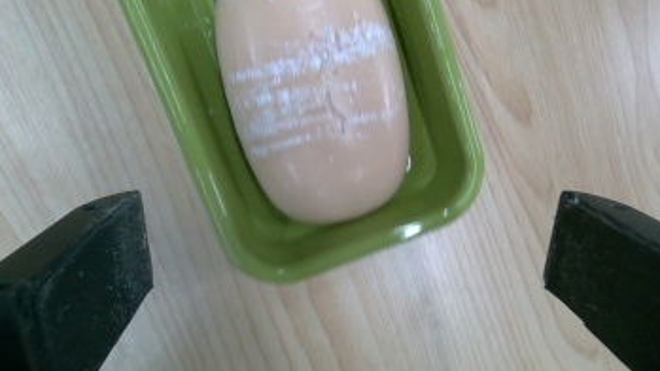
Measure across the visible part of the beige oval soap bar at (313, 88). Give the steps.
True span ≈ 5.4 cm
Endpoints: (231, 106), (399, 70)
Apparent span = √((399 - 231)² + (106 - 70)²) = 172 px
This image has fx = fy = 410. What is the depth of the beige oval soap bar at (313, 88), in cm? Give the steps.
Depth = focal length × true span / apparent span = 410 × 5.4 / 172 = 12.9 cm
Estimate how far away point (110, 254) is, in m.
0.07
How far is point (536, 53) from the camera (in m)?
0.17
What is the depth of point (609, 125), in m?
0.17
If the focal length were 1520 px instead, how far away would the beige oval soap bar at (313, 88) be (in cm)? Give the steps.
Depth = focal length × true span / apparent span = 1520 × 5.4 / 172 = 47.7 cm
